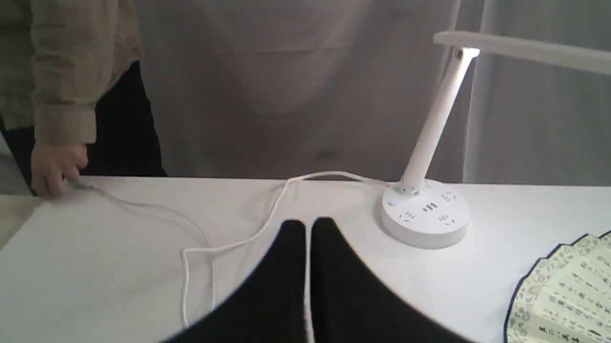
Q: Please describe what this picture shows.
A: The picture shows a white table with a white desk lamp, its cable and a cream-coloured fan with a dark edge, while a person stands at the left before a grey curtain and dark gripper fingers extend from the bottom.
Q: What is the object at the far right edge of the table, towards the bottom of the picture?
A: It appears to be a cream-coloured folding fan with a dark scalloped edge.
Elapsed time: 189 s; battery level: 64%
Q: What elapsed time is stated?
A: 189 s
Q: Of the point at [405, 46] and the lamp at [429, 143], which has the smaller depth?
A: The lamp at [429, 143]
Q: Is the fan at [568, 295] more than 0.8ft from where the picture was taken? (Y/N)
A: Y
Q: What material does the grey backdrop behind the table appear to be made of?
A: The grey backdrop appears to be made of fabric.
